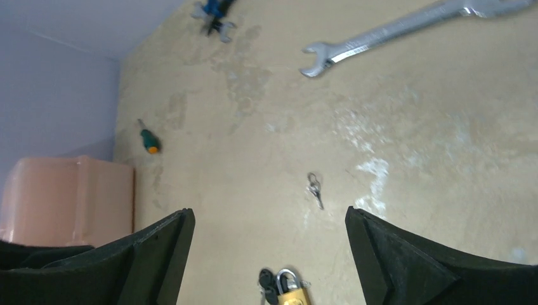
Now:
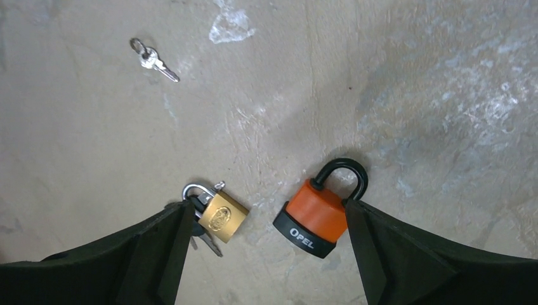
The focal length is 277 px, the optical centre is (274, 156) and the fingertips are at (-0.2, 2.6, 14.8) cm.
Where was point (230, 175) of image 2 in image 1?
[317, 283]
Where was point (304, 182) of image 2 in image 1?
out of view
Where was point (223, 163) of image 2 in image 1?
[317, 273]
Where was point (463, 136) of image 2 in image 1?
out of view
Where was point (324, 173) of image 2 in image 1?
out of view
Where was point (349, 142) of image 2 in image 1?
out of view
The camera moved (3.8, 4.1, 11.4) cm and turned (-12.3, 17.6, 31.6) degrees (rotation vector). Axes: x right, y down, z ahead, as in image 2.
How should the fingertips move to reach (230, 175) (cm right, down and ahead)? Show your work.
In image 1: (317, 283)
Lens distortion: small
Corrected for the turn = (317, 283) rotated by (12.3, -17.6, -31.6) degrees = (275, 201)
Disparity in x = 275 - 230 = 45 px
Pixels from centre = 275 - 274 = 1 px
Depth = (focal length * move right - pixels from centre * move ahead) / disparity = (277 * 3.8 - 1 * 11.4) / 45 = (1052.6 - 11.4) / 45 = 1041.2 / 45 = 23.1 cm
Right of the camera = (x - centre x) * depth / focal length = (230 - 274) * 23.1 / 277 = -3.7 cm
Down from the camera = (y - centre y) * depth / focal length = (175 - 156) * 23.1 / 277 = 1.6 cm
From the fingertips = (right, down, depth) - fingertips = (-3.7, 1.6, 23.1) - (-0.2, 2.6, 14.8) = (-3.5, -1.0, 8.3) cm
Would the fingertips close on that exact spot? no
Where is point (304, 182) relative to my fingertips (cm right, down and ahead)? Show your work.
In image 1: out of view, so can't triangulate
Estimated depth ≈ 19.1 cm
Right of the camera = (x - centre x) * depth / focal length = (304 - 274) * 19.1 / 277 = 2.1 cm
Down from the camera = (y - centre y) * depth / focal length = (182 - 156) * 19.1 / 277 = 1.8 cm
From the fingertips = (right, down, depth) - fingertips = (2.1, 1.8, 19.1) - (-0.2, 2.6, 14.8) = (2.3, -0.8, 4.3) cm
Would the fingertips close on that exact spot? no
